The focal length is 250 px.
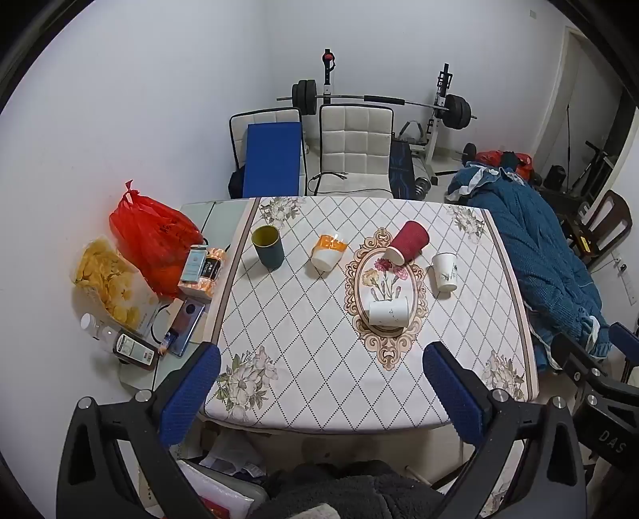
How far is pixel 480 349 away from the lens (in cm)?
49.5

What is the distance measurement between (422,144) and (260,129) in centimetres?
173.0

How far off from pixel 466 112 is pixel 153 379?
7.980ft

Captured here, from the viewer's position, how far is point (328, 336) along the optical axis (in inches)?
21.29

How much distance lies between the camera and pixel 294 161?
1146mm

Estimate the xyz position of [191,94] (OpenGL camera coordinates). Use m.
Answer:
(-0.523, 0.715, -0.700)

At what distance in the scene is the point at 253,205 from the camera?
0.789 metres

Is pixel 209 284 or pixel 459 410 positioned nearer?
pixel 459 410

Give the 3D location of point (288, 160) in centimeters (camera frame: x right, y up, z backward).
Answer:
(-16.5, 55.5, -114.4)

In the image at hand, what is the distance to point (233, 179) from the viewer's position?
124.1 cm

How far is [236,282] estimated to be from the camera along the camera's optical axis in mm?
625

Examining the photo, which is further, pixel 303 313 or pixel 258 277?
pixel 258 277

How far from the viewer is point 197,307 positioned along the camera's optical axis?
580 millimetres

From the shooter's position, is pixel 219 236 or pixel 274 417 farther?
pixel 219 236

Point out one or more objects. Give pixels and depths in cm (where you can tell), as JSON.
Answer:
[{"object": "red plastic bag", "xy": [154, 236], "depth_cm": 52.8}, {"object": "white cup", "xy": [388, 312], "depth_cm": 50.4}, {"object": "orange-and-white cup", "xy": [328, 252], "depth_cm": 59.3}, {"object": "blue quilt", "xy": [547, 264]}, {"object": "red cup", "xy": [408, 242], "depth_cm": 59.8}, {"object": "phone", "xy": [186, 327], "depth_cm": 54.9}]

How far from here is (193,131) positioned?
796mm

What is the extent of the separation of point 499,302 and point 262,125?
4.218ft

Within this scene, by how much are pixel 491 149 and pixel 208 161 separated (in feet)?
9.087
